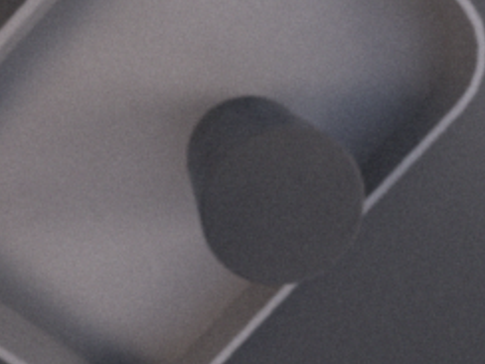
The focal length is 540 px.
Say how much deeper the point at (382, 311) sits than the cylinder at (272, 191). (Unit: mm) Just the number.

67

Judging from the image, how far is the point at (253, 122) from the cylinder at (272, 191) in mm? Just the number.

15

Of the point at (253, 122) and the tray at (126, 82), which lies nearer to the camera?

point at (253, 122)

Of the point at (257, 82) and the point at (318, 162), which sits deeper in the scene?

point at (257, 82)

